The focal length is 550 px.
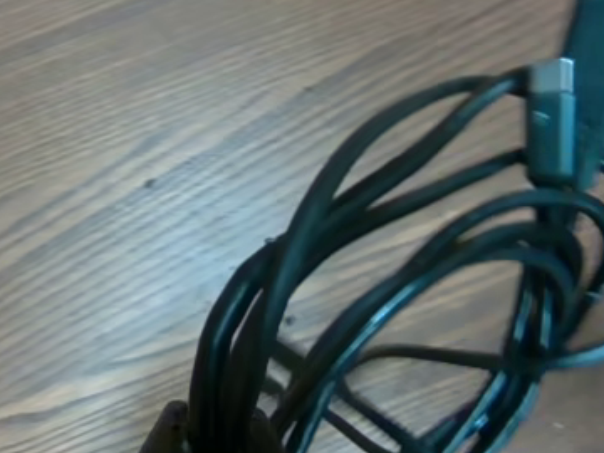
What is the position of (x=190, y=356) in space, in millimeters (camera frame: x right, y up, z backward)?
(-66, -76, -313)

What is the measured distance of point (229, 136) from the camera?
1.133 ft

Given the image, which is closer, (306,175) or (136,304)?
(136,304)

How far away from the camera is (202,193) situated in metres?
0.334

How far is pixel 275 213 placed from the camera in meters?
0.339

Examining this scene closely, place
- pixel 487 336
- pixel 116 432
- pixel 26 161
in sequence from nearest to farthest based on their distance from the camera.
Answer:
pixel 116 432 → pixel 26 161 → pixel 487 336

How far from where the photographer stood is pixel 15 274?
0.997ft

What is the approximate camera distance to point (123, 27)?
34.9 cm

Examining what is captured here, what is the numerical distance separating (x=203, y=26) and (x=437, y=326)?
0.243 metres

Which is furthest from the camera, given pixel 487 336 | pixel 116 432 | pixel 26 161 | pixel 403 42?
pixel 403 42

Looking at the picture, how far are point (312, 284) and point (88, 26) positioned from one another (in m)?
0.222

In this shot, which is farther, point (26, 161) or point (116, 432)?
point (26, 161)

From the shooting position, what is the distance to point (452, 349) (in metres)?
0.342

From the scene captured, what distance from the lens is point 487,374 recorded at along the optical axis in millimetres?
339

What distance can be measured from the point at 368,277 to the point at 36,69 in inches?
9.78

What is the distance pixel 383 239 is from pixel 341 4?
163 millimetres

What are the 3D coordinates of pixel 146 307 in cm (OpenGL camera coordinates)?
(-9.2, -4.8, -31.4)

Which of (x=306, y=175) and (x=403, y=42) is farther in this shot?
(x=403, y=42)

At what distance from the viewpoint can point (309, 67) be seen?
1.197 ft

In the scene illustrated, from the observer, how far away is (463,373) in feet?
1.116

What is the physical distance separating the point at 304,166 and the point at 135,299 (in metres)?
0.133

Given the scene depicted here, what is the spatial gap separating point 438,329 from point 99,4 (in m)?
0.301

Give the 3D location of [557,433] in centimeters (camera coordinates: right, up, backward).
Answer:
(15.0, -12.3, -34.2)
